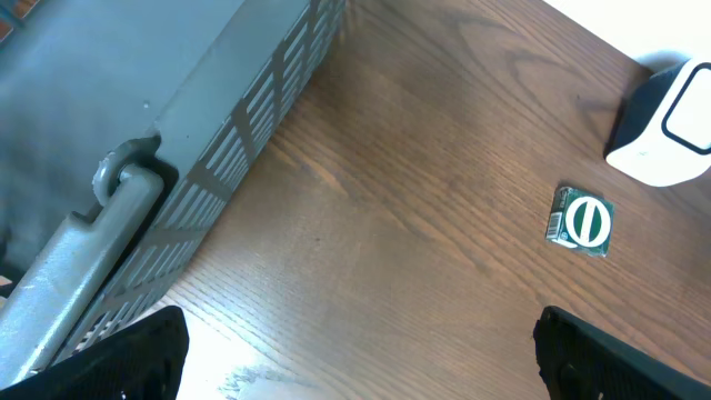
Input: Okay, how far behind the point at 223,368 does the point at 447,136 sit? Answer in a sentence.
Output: Along the optical axis, the point at 447,136 is offset behind the point at 223,368 by 2.7 in.
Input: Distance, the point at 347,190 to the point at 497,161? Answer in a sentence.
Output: The distance separating the point at 347,190 and the point at 497,161 is roughly 7.1 in.
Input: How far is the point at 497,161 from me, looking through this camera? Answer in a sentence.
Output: Seen from the camera, the point at 497,161 lies at a depth of 16.7 in.
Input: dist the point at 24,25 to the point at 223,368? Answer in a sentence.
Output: The Euclidean distance from the point at 24,25 to the point at 223,368 measures 15.1 in.
